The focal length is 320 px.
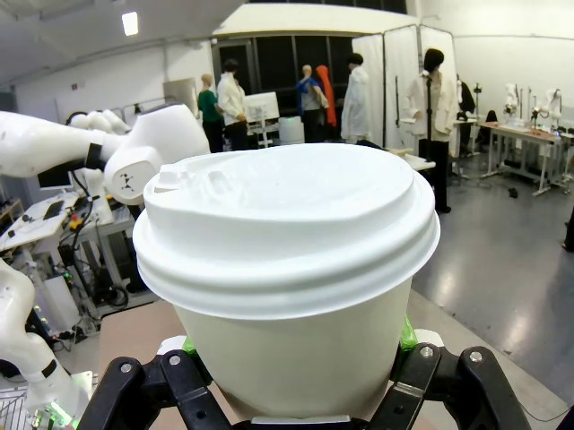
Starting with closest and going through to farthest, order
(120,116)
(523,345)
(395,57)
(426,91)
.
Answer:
1. (523,345)
2. (426,91)
3. (395,57)
4. (120,116)

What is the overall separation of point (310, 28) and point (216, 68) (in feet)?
6.92

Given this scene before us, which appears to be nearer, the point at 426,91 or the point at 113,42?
the point at 426,91

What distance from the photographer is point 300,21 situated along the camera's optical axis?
19.023 ft

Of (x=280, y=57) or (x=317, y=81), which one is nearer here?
(x=317, y=81)

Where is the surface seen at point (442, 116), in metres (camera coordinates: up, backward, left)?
(0.968, -2.661, -1.427)

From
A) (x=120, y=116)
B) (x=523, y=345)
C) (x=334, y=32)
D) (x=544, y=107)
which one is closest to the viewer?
(x=523, y=345)

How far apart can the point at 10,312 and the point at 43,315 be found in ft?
6.24

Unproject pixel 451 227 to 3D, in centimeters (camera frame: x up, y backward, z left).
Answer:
(-4.5, -298.8, -164.3)

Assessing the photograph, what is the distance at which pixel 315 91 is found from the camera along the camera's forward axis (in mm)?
5338

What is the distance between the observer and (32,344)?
0.57m

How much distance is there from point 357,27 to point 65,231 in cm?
684.2

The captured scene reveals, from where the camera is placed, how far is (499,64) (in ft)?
15.87

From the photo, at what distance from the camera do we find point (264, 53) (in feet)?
19.86

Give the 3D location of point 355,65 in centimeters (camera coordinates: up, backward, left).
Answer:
(180.3, -341.9, -79.3)

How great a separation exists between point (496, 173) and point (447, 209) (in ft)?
6.59

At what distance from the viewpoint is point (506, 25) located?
4354mm

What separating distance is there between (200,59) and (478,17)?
18.666ft

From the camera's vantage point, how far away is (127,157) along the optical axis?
0.43 meters

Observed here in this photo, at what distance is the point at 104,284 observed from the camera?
2.09 m

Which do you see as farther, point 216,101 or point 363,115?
point 216,101

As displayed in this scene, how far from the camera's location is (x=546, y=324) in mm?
1593

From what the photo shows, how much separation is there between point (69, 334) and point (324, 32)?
6.87 metres
